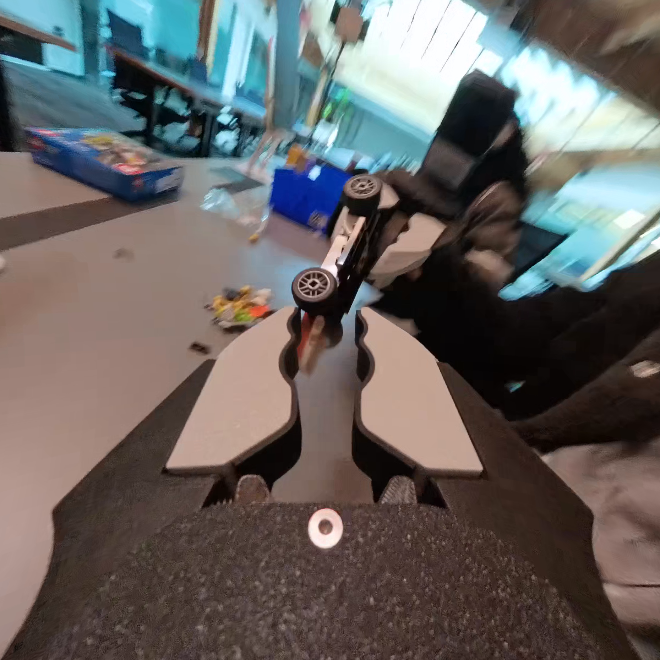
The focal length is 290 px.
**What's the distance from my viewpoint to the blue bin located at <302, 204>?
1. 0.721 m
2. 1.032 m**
1. 0.721 m

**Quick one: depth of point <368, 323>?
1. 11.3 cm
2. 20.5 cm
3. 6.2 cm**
1. 11.3 cm

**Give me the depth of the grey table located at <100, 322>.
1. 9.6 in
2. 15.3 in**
1. 9.6 in

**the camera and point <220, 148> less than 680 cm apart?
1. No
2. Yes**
2. Yes

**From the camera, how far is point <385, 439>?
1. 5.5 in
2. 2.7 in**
2. 2.7 in

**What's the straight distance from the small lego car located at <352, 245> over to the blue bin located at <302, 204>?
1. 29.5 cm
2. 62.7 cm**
2. 62.7 cm

